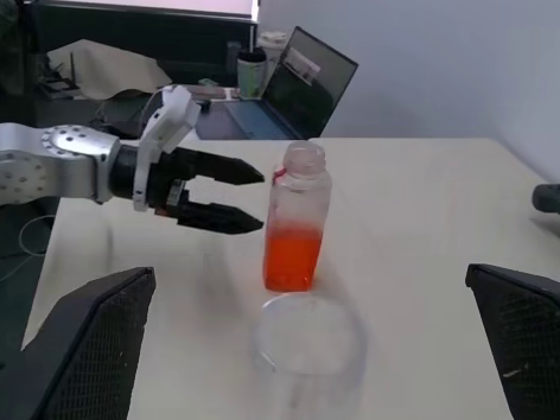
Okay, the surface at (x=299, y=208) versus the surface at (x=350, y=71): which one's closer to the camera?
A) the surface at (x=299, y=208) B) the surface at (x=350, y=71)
A
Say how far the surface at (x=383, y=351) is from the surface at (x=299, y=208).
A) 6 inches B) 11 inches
A
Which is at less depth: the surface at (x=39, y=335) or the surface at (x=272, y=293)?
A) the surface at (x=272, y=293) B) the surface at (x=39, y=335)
B
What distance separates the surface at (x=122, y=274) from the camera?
4 inches.
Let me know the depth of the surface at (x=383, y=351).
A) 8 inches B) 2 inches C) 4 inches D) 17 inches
D
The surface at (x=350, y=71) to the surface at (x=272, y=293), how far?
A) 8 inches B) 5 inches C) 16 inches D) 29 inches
D
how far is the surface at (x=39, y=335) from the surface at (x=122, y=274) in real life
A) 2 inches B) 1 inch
B
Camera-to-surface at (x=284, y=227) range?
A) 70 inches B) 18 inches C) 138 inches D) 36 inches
B
